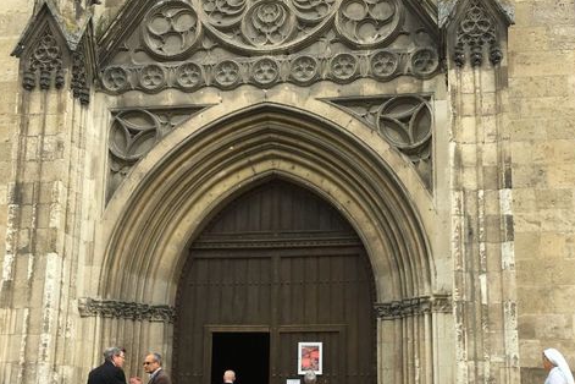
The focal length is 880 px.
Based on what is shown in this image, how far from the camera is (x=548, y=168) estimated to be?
35.7 ft

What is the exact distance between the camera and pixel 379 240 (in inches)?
448

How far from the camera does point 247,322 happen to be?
11.9 m

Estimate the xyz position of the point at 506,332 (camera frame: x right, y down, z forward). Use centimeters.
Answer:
(235, 151, 943)

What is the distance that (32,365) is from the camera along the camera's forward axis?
10.4m

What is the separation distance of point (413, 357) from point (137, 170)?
4297mm

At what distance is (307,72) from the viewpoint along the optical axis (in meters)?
11.6

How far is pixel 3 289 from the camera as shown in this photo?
10611 mm

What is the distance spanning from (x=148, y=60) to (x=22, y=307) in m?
3.72

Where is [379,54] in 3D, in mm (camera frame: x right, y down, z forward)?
(1191, -1787, 11392)

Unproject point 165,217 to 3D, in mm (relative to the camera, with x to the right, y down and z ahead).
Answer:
(-1642, 336, 11906)

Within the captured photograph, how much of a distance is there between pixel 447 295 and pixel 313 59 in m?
3.54

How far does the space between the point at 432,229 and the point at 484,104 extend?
1.66 m

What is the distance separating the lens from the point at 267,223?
1215 centimetres

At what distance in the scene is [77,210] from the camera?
11257mm

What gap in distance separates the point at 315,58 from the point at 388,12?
44.9 inches

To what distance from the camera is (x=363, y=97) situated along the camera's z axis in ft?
37.1

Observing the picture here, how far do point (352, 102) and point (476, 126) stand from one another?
193cm
